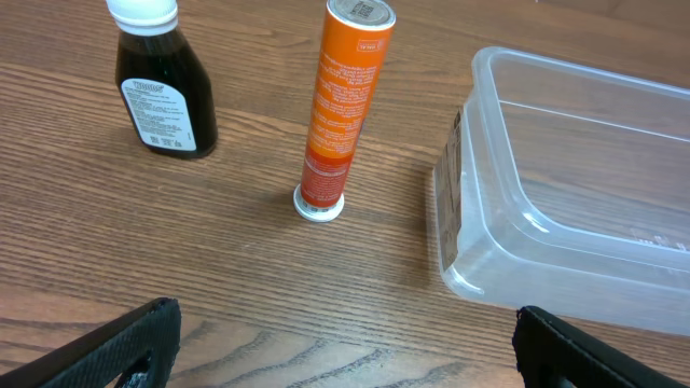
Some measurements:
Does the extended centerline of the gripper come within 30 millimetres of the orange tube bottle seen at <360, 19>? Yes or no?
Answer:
No.
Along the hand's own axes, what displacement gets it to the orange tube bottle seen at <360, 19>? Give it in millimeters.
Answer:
Using the gripper's own axes, the move from the fingertips to the orange tube bottle seen at <360, 19> is 6 millimetres right, 74 millimetres up and 74 millimetres forward.
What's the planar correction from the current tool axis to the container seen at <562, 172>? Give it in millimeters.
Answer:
In the end effector's frame, pointing the fingers straight at the container seen at <562, 172> calls for a shift of 191 millimetres right and 46 millimetres down.
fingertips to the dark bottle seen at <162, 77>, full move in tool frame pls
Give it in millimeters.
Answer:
Shift 99 millimetres left, 47 millimetres up and 125 millimetres forward.
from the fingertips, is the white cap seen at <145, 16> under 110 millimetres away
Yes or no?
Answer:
No.
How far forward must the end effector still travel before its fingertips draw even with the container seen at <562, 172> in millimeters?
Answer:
The container seen at <562, 172> is 215 millimetres ahead.
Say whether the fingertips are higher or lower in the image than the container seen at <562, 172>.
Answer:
The fingertips are lower in the image.
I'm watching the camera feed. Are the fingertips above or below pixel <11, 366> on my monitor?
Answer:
The fingertips appear above pixel <11, 366> in the photo.
